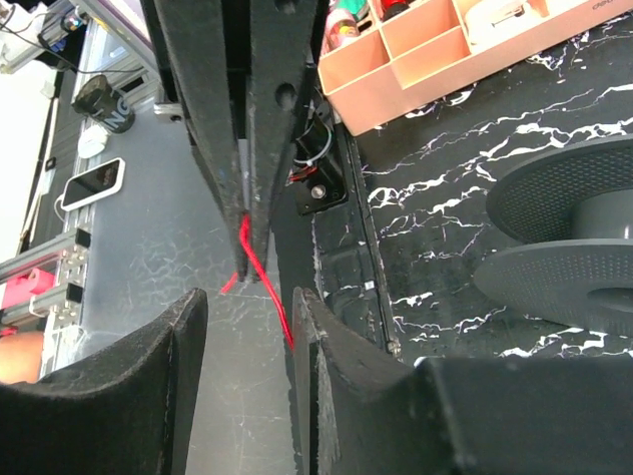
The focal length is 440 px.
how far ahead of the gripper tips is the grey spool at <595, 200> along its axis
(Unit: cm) 12.3 centimetres.
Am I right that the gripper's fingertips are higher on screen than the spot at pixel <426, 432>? Yes.
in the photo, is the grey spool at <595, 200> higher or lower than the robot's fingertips Higher.
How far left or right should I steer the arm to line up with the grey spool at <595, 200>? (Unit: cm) Right 22.8 centimetres.
